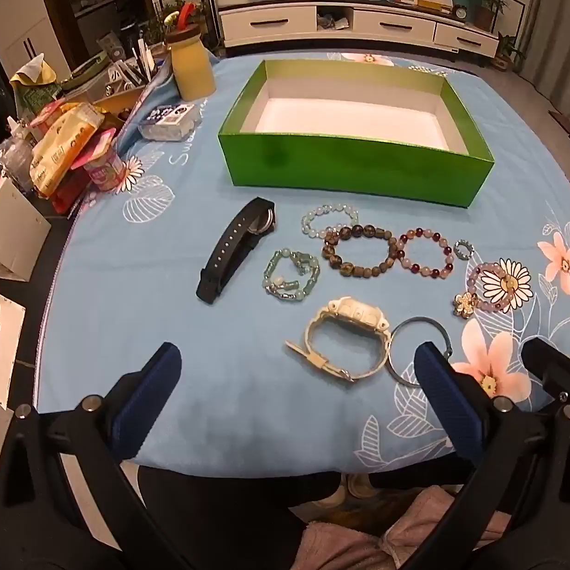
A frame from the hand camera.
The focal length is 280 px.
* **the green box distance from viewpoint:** 23cm
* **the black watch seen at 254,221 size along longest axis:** 11cm
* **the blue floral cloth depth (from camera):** 20cm
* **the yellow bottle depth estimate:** 36cm
